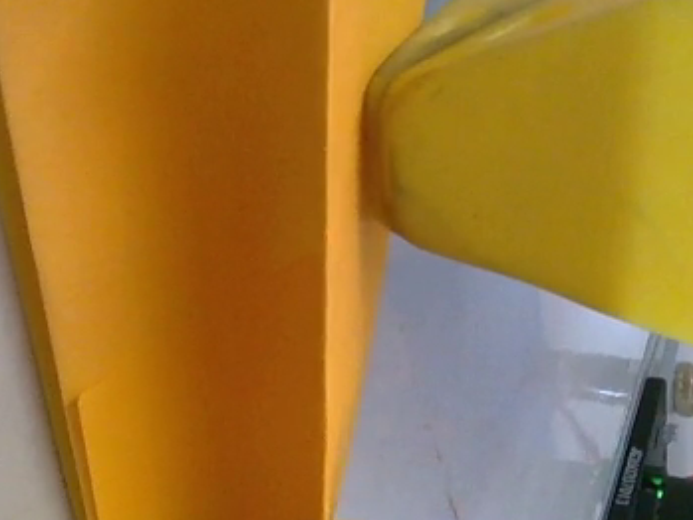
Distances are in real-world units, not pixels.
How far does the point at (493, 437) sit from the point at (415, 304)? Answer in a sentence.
The vector from the point at (415, 304) to the point at (493, 437) has a length of 6.4 centimeters.

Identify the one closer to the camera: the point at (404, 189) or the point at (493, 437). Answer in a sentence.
Of the point at (493, 437) and the point at (404, 189), the one nearer the lens is the point at (404, 189).

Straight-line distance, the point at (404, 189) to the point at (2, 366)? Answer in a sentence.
Taking depth into account, the point at (404, 189) and the point at (2, 366) are 3.8 centimeters apart.

